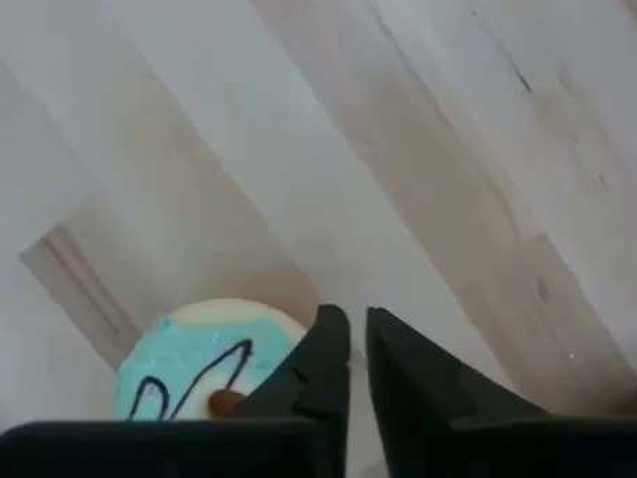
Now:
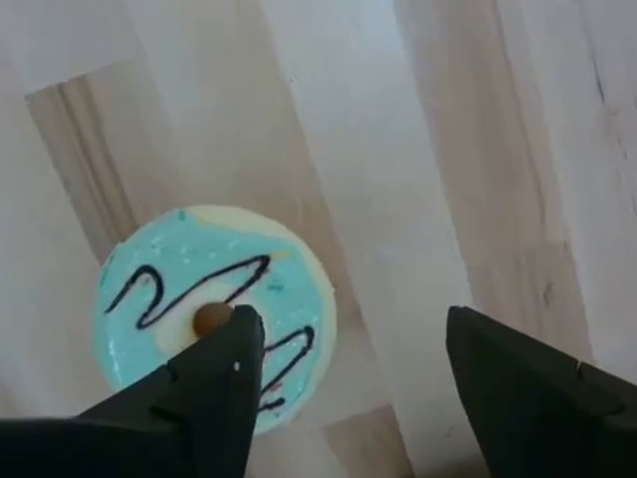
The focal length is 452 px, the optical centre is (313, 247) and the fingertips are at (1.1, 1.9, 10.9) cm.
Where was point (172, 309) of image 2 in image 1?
[181, 407]
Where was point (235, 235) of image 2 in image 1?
[216, 329]
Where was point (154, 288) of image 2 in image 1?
[160, 394]
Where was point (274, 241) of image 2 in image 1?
[251, 324]
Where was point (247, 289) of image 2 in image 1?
[240, 373]
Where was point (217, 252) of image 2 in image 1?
[203, 349]
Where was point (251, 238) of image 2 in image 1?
[231, 327]
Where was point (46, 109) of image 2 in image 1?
[38, 260]
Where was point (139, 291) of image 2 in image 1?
[148, 399]
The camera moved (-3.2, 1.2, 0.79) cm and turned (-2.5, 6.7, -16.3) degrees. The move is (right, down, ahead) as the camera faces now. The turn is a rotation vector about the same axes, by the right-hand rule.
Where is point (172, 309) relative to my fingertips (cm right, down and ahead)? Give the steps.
Match in image 1: (181, 407)
Lens distortion: small
With the camera's turn undone = (181, 407) rotated by (2.5, -6.7, 16.3) degrees = (85, 340)
Disparity in x = 85 - 172 = -87 px
Pixels from centre = 85 - 313 = -228 px
Depth = (focal length * move right - pixels from centre * move ahead) / disparity = (452 * (-3.2) - (-228) * 0.79) / (-87) = (-1446.4 - (-180.12)) / (-87) = -1266.28 / (-87) = 14.6 cm
Right of the camera = (x - centre x) * depth / focal length = (172 - 313) * 14.6 / 452 = -4.6 cm
Down from the camera = (y - centre y) * depth / focal length = (309 - 247) * 14.6 / 452 = 2.0 cm
Offset = (right, down, depth) - fingertips = (-4.6, 2.0, 14.6) - (1.1, 1.9, 10.9) = (-5.7, 0.1, 3.7) cm
Between the fingers? no
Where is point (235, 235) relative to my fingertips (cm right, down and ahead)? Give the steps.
Match in image 1: (216, 329)
Lens distortion: small
With the camera's turn undone = (216, 329) rotated by (2.5, -6.7, 16.3) degrees = (143, 273)
Disparity in x = 143 - 235 = -92 px
Pixels from centre = 143 - 313 = -170 px
Depth = (focal length * move right - pixels from centre * move ahead) / disparity = (452 * (-3.2) - (-170) * 0.79) / (-92) = (-1446.4 - (-134.3)) / (-92) = -1312.1 / (-92) = 14.3 cm
Right of the camera = (x - centre x) * depth / focal length = (235 - 313) * 14.3 / 452 = -2.5 cm
Down from the camera = (y - centre y) * depth / focal length = (235 - 247) * 14.3 / 452 = -0.4 cm
Offset = (right, down, depth) - fingertips = (-2.5, -0.4, 14.3) - (1.1, 1.9, 10.9) = (-3.6, -2.3, 3.4) cm
Between the fingers? no
